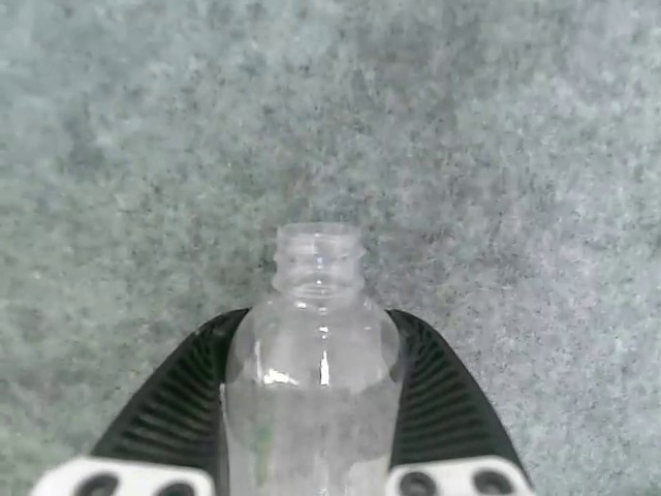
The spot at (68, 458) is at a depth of 12.4 centimeters.
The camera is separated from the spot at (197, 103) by 11.5 centimeters.
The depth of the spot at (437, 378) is 10.1 centimeters.
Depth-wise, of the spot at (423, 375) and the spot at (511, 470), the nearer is the spot at (511, 470).
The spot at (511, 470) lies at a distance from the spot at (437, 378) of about 2.7 centimeters.
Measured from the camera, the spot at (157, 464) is 7.7 centimeters away.
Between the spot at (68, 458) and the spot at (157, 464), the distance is 6.4 centimeters.
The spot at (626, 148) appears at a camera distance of 14.2 centimeters.
